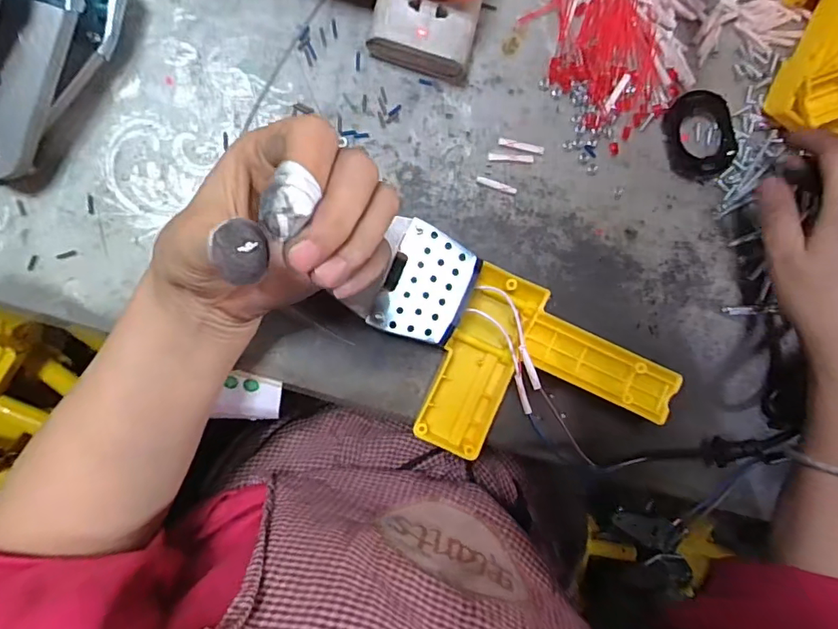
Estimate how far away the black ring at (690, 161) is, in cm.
36.3
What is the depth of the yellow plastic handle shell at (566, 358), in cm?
32.7
